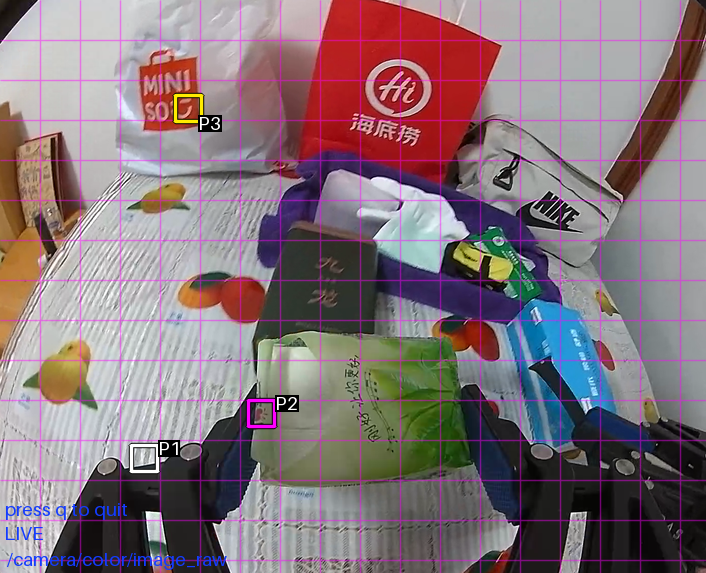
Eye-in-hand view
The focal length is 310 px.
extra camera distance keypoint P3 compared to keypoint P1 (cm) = 11.9
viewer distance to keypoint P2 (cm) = 9.0
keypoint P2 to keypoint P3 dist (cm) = 34.8
